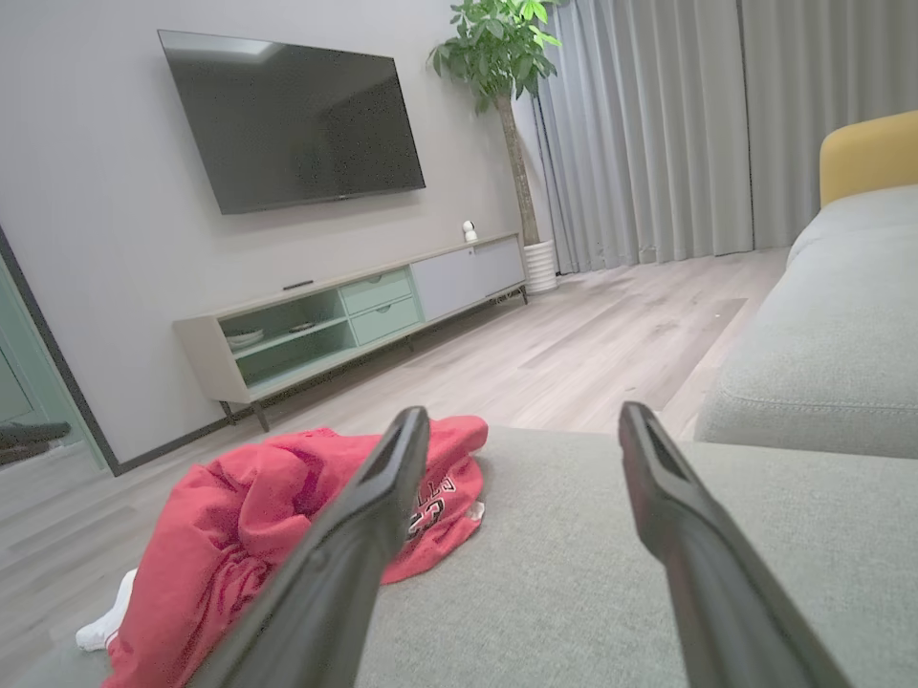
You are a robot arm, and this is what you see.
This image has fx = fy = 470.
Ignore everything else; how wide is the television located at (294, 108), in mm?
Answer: 740 mm
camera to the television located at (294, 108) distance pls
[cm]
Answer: 222.8 cm
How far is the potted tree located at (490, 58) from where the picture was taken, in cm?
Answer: 304.8 cm
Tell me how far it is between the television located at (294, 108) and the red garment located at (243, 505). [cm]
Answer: 252.1 cm
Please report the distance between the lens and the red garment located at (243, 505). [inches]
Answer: 12.7 in
